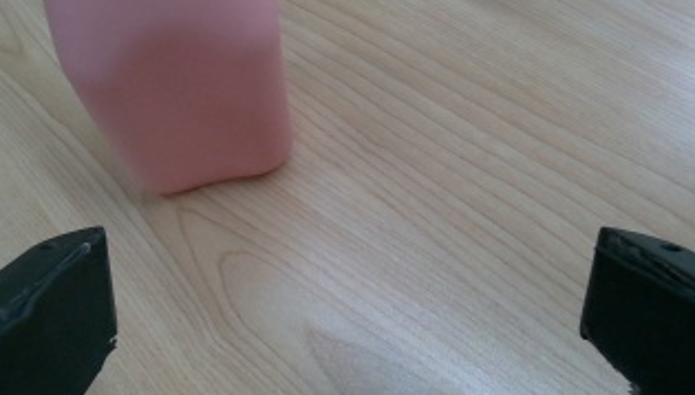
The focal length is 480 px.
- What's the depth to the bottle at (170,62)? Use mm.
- Approximately 136 mm.
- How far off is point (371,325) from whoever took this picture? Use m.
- Approximately 0.157 m.
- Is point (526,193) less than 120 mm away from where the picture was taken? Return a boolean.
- False
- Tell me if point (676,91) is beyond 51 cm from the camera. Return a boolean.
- False
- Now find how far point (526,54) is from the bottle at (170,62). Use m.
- Approximately 0.165 m.
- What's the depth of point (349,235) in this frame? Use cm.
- Approximately 17.6 cm.
